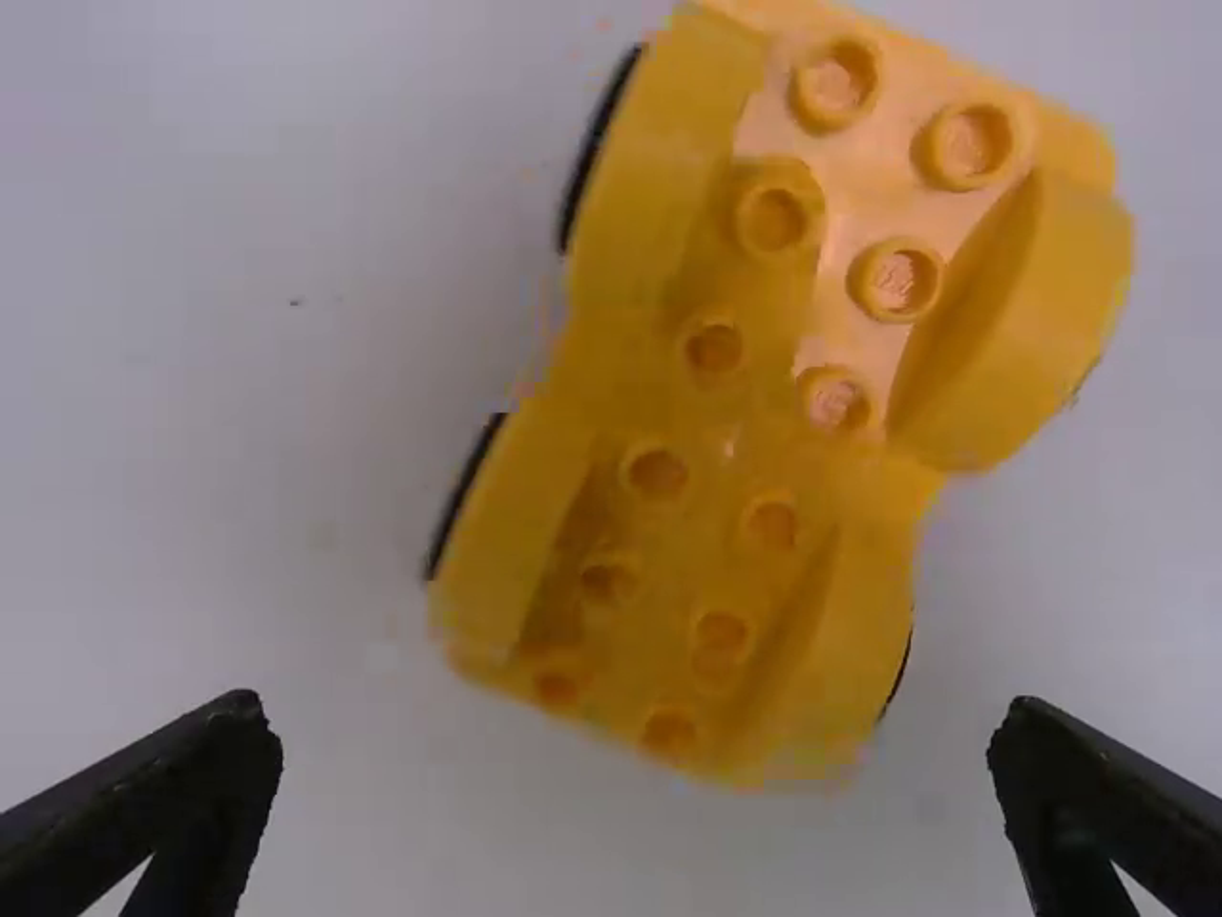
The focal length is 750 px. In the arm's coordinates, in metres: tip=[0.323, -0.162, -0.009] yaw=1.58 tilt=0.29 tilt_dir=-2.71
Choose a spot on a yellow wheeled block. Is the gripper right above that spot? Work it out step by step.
Yellow wheeled block: pixel (850, 249)
Where the gripper would land: (631, 736)
Error right in the picture ≈ 0.024 m
Error up in the picture ≈ 0.059 m
Picture right, in the arm's axes = (cos(yaw), sin(yaw)) = (cos(1.58), sin(1.58)) = (-0.009, 1.000)
Picture up, in the arm's axes = (-sin(yaw), cos(yaw)) = (-1.000, -0.009)
Move = error right × picture right + error up × picture up = 0.024 × (-0.009, 1.000) + 0.059 × (-1.000, -0.009) = (-0.059, 0.023) m
New position = tip + move = (0.323, -0.162) + (-0.059, 0.023) = (0.264, -0.139) m
Distance to move = √((-0.059)² + 0.023²) = 0.063 m
Lined up (within 0.02 m)? 0.063 ≥ 0.02, so no
